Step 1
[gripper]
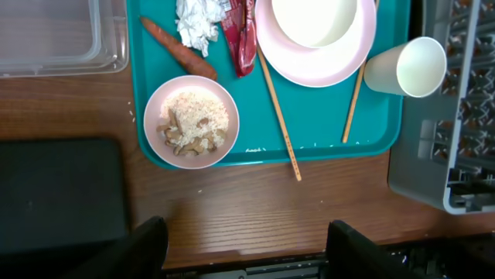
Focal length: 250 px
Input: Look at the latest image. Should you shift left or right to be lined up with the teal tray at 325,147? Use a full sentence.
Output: In the photo, the teal tray at 325,147 is found to the right of the gripper.
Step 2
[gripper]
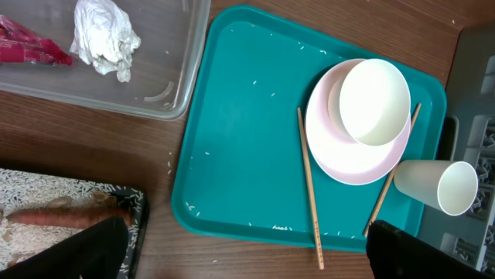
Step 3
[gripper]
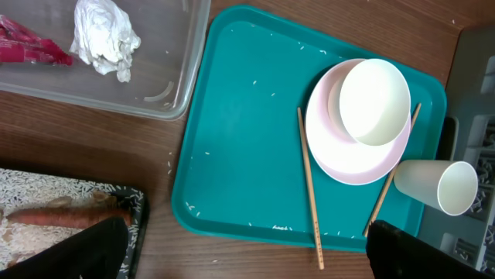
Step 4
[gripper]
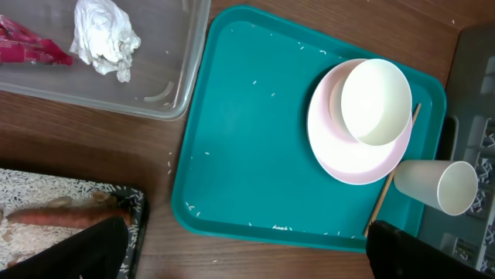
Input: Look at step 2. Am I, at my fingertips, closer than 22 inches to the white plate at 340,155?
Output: yes
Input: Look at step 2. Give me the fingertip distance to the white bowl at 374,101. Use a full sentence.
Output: From the end effector fingertips to the white bowl at 374,101 it is 14.3 inches.
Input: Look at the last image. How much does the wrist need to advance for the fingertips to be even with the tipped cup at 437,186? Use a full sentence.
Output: Depth-wise, along the approach, the tipped cup at 437,186 lies in front of the fingers by 8.0 inches.
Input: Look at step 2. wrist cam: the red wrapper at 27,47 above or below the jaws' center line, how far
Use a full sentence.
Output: Aligning the fingers with the red wrapper at 27,47, as seen in the wrist camera, takes a vertical move of 1.8 inches up.
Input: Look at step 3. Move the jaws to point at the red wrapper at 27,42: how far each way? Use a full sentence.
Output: In the wrist camera view, aligning the jaws with the red wrapper at 27,42 takes a move of 8.5 inches to the left and 2.0 inches up.
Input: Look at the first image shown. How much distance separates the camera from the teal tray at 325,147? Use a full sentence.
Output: From the lens, the teal tray at 325,147 is about 16.2 inches away.
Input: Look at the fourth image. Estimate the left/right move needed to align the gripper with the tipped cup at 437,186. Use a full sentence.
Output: To line the gripper up with the tipped cup at 437,186, it needs to move 10.0 inches to the right.
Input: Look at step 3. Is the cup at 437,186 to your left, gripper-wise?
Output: no
